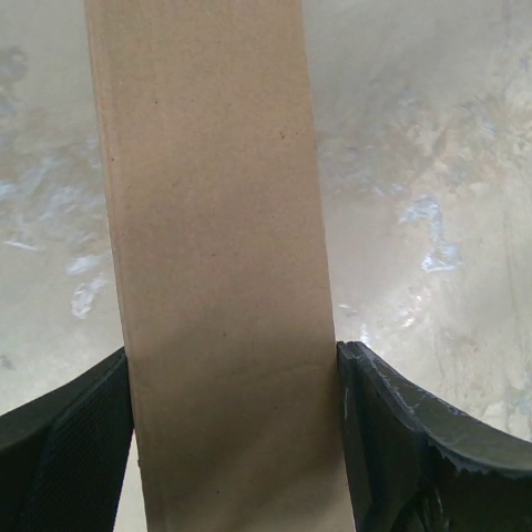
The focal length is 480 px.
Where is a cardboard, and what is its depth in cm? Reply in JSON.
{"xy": [197, 60], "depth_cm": 12.8}
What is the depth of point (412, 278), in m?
0.34
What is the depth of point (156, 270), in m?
0.13
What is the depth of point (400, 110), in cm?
33.2
